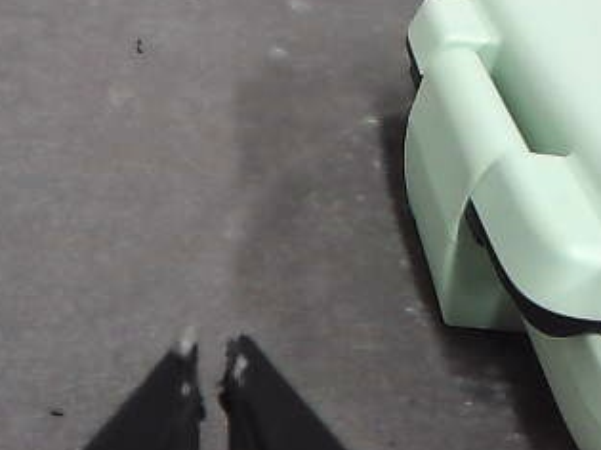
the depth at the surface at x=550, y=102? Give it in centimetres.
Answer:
about 28.7 cm
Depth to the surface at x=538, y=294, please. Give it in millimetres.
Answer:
about 236 mm
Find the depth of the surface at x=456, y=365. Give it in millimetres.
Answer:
about 303 mm
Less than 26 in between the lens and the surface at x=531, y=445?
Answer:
yep
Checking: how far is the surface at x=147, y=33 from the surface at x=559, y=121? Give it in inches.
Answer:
about 10.1 in
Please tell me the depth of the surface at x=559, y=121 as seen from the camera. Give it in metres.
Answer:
about 0.279 m
